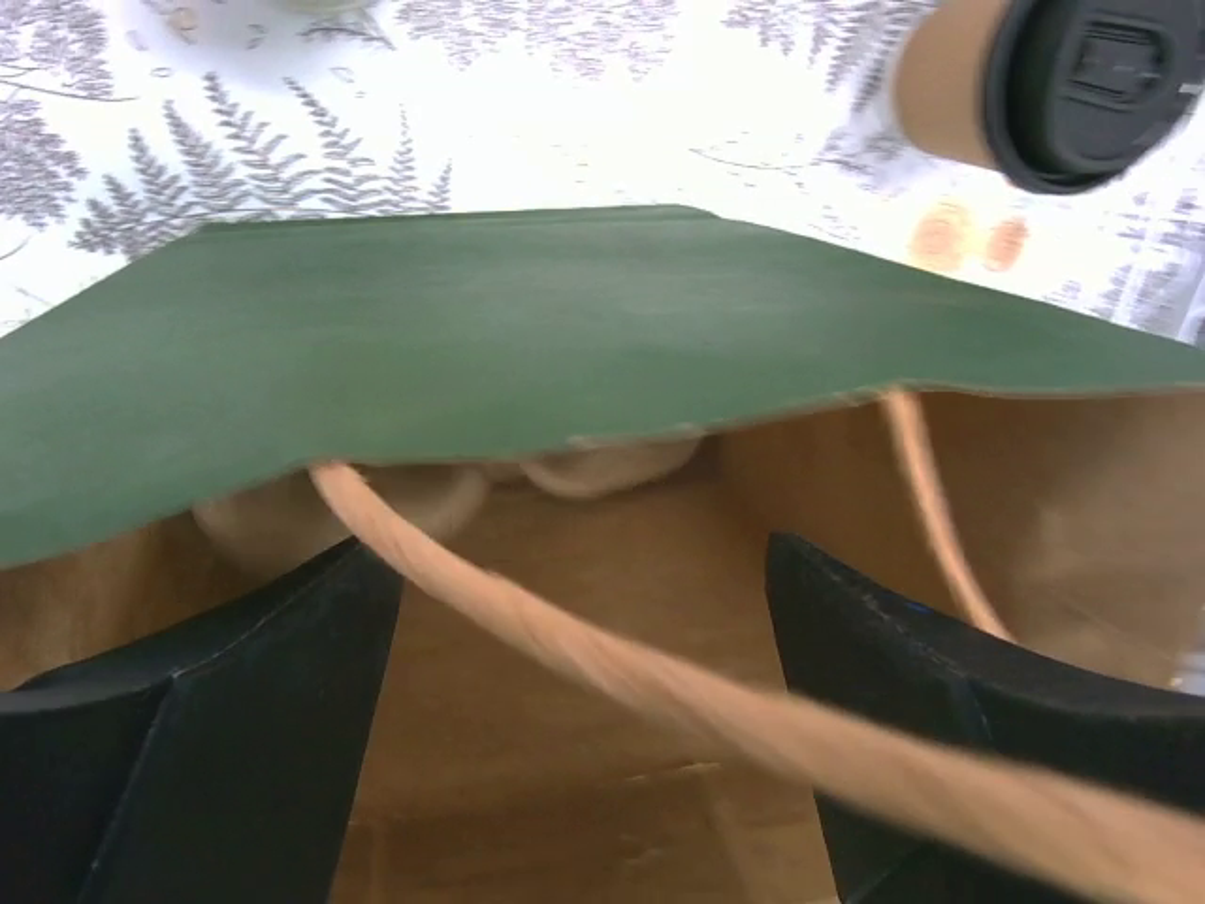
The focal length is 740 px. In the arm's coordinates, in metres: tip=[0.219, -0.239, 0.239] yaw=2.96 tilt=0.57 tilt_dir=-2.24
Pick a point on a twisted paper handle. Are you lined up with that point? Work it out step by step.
Twisted paper handle: pixel (1098, 842)
Spot straight below the gripper: (451, 326)
Error right in the image ≈ 0.014 m
Error up in the image ≈ 0.024 m, after correcting for the viewing angle (in raw pixels, the point is below the landing spot)
Image right, in the arm's axes = (cos(yaw), sin(yaw)) = (cos(2.96), sin(2.96)) = (-0.984, 0.181)
Image up, in the arm's axes = (-sin(yaw), cos(yaw)) = (-0.181, -0.984)
Move = error right * image right + error up * image up = 0.014 * (-0.984, 0.181) + 0.024 * (-0.181, -0.984) = (-0.018, -0.021) m
New position = tip + move = (0.219, -0.239) + (-0.018, -0.021) = (0.201, -0.260) m
Length of the move = sqrt((-0.018)^2 + (-0.021)^2) = 0.028 m
Lined up (within 0.02 m)? 0.028 >= 0.02, so no
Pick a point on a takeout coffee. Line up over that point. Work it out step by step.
Takeout coffee: pixel (1047, 93)
Spot straight below the gripper: (451, 326)
Error right in the image ≈ 0.198 m
Error up in the image ≈ 0.096 m
Image right, in the arm's axes = (cos(yaw), sin(yaw)) = (cos(2.96), sin(2.96)) = (-0.984, 0.181)
Image up, in the arm's axes = (-sin(yaw), cos(yaw)) = (-0.181, -0.984)
Move = error right * image right + error up * image up = 0.198 * (-0.984, 0.181) + 0.096 * (-0.181, -0.984) = (-0.212, -0.059) m
New position = tip + move = (0.219, -0.239) + (-0.212, -0.059) = (0.007, -0.298) m
Length of the move = sqrt((-0.212)^2 + (-0.059)^2) = 0.220 m
Lined up before the move (within 0.02 m)? 0.220 >= 0.02, so no
